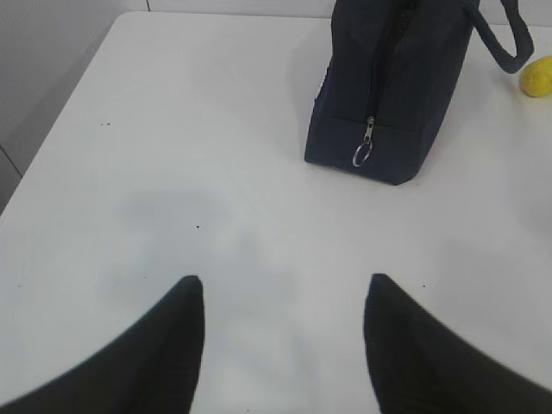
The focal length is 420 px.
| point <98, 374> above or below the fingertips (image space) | below |
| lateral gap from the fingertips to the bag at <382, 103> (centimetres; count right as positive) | +8.1 |
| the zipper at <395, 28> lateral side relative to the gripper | right |
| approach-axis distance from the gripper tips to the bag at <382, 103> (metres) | 0.244 |
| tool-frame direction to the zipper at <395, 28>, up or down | up |
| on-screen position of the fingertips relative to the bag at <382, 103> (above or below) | below |
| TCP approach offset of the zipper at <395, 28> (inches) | 9.3 |
